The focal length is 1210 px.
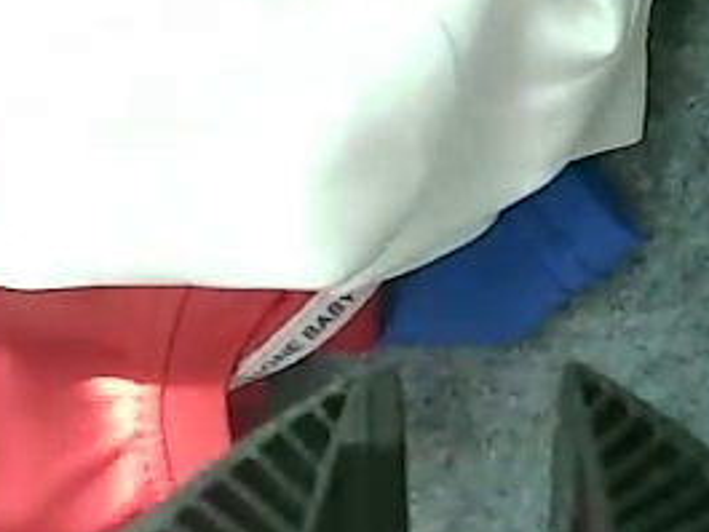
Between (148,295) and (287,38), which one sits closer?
(287,38)

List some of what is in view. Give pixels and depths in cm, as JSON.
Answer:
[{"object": "blue shirt", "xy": [517, 260], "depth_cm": 23.3}]

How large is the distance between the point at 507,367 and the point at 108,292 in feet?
0.260

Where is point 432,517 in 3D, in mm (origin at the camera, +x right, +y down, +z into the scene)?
(16, 51, 248)

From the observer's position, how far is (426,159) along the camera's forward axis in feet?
0.584

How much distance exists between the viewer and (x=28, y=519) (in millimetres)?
234

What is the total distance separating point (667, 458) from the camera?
0.112 metres

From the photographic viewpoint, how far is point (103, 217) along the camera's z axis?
18.3 centimetres

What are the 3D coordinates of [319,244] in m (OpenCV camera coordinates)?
(-0.005, -0.003, 0.174)

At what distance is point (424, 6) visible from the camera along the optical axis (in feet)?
0.564

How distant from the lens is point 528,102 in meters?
0.195

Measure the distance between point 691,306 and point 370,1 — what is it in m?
0.103

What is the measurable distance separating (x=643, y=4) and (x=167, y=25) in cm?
8.7

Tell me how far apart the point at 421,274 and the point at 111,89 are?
79mm

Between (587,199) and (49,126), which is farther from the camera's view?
(587,199)

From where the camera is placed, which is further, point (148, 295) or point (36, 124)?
point (148, 295)

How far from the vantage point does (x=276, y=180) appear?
0.173 meters

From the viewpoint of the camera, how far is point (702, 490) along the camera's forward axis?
107 mm
